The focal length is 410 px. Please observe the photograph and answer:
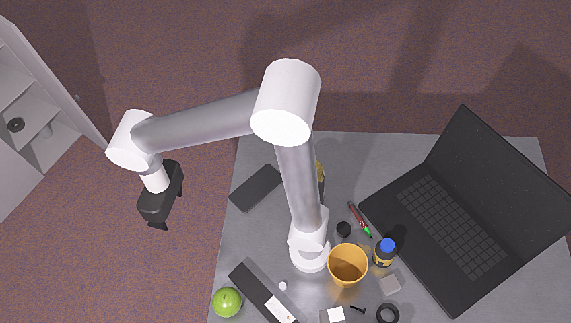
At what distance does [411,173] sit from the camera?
1.085 meters

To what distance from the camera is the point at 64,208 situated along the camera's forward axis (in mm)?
1835

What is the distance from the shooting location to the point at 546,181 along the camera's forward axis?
32.96 inches

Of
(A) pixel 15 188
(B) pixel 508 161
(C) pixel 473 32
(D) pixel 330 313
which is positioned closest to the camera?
(D) pixel 330 313

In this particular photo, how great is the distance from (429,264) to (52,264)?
1.506 metres

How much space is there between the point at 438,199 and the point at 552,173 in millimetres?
1031

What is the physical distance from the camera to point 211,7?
2.493 metres

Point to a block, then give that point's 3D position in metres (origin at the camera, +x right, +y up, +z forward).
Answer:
[390,284], at (0.234, -0.276, 0.917)

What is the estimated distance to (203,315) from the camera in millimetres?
1547

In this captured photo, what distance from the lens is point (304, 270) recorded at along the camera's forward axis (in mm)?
968

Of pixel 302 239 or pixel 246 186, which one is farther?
pixel 246 186

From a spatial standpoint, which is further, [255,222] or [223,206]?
[223,206]

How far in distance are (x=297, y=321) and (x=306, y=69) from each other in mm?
592

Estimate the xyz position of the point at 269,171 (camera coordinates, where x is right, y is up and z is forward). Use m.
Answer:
(-0.043, -0.029, 1.124)

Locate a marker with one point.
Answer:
[359,217]

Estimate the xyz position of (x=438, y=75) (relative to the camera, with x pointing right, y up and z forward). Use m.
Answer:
(0.771, 0.434, 2.079)

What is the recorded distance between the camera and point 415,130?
191.6cm

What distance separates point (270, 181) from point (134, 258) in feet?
2.915

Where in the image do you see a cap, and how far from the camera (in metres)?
[343, 229], 1.012 metres

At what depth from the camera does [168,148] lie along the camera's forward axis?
663 millimetres

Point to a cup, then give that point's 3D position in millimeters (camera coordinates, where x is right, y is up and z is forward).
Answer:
[347, 264], at (147, -246, 978)
